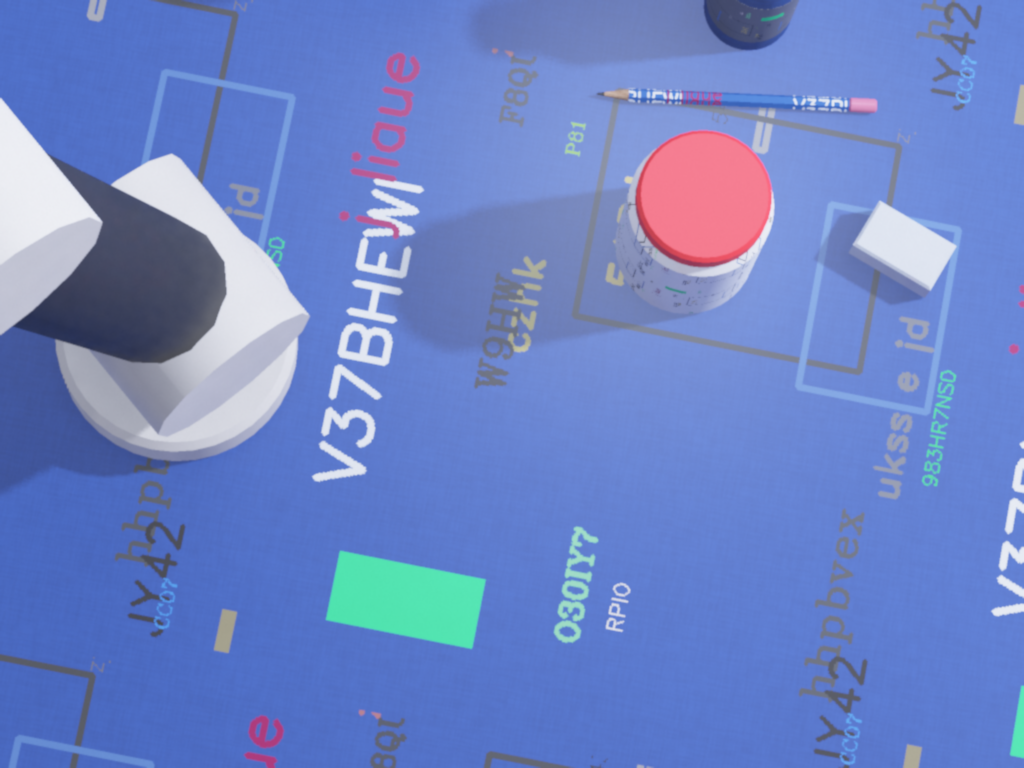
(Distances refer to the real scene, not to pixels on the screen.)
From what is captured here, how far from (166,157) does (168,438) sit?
156 mm

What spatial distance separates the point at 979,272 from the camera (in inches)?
77.21

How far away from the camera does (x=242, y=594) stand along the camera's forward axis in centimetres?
191.1

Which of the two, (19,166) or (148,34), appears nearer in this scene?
(19,166)

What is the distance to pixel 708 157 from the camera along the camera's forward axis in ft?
6.07

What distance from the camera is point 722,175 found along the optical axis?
1.85 m

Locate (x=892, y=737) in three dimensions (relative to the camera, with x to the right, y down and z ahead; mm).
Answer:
(191, 177, 1912)

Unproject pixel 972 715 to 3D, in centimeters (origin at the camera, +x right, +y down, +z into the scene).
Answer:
(23.1, 16.7, 191.6)

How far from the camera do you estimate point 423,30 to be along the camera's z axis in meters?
1.97

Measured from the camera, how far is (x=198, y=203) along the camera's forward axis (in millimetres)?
1803

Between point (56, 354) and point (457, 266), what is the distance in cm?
20.8

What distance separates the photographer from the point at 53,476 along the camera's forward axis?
1918mm

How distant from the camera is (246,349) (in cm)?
178.2

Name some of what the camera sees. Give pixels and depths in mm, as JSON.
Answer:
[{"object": "jar", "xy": [694, 222], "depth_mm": 1844}, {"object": "block", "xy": [902, 249], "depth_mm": 1940}]

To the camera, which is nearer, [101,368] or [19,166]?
[19,166]

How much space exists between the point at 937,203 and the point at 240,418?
0.38 m

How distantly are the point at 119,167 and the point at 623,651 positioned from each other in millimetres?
357

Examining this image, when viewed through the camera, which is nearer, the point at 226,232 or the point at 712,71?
the point at 226,232
